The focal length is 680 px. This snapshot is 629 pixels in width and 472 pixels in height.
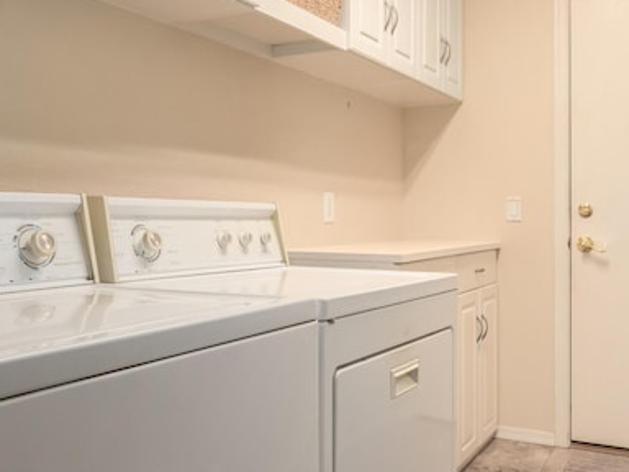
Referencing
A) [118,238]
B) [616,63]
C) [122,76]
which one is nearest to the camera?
[118,238]

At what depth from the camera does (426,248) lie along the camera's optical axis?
250cm

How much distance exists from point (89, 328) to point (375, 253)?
1.48 m

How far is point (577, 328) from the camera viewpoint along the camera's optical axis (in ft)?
10.2

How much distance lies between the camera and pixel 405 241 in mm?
3185

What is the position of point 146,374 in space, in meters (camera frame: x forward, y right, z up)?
(0.81, -0.20, -0.16)

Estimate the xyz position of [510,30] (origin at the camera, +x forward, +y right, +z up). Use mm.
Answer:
(3192, 926, 972)

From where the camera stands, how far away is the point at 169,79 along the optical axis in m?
1.94

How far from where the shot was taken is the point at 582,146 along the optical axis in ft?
10.0

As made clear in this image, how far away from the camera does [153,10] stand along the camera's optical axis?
179 cm

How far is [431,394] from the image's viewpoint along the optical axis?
1.56m

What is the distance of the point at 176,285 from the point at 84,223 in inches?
9.0

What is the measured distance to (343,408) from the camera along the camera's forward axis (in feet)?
4.02

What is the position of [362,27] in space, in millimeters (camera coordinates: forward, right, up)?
(2254, 161, 694)

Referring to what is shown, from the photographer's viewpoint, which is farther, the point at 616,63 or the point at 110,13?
the point at 616,63

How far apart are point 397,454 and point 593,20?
240 cm

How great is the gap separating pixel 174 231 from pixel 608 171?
84.5 inches

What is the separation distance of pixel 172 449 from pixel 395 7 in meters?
2.05

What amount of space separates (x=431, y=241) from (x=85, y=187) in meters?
1.85

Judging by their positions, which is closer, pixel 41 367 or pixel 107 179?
pixel 41 367

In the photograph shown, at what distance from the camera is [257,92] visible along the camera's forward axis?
2.30 meters

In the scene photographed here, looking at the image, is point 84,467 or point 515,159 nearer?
point 84,467

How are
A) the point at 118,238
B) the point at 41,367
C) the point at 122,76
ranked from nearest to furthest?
1. the point at 41,367
2. the point at 118,238
3. the point at 122,76
